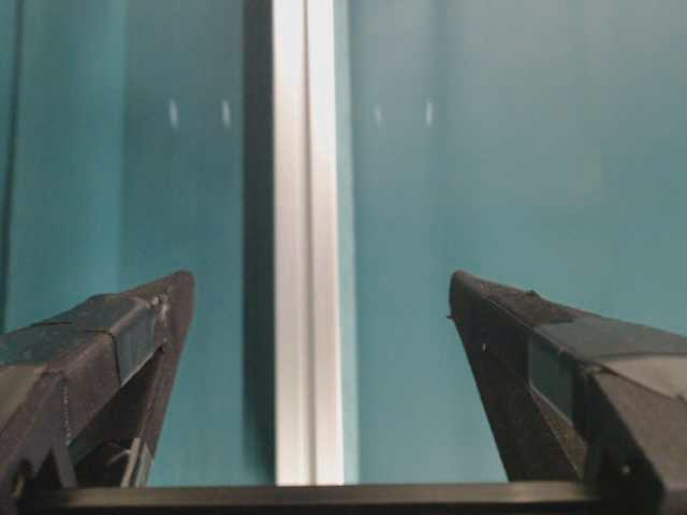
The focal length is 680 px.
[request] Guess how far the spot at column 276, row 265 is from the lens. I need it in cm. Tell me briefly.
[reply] In this image, the depth of the spot at column 276, row 265 is roughly 37.3 cm.
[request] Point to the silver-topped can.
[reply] The camera can't see the silver-topped can from here.
